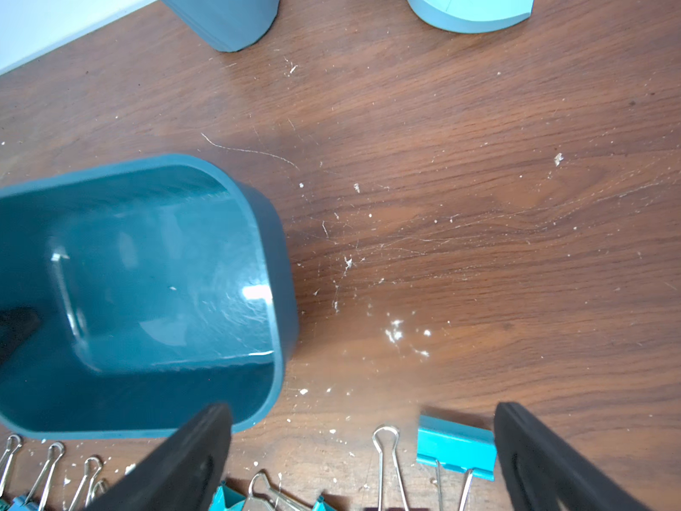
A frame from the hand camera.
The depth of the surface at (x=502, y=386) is 8 in.
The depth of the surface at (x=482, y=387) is 8 in.
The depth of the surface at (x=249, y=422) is 7 in.
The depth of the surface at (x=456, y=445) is 8 in.
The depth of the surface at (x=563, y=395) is 8 in.
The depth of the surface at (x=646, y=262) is 8 in.
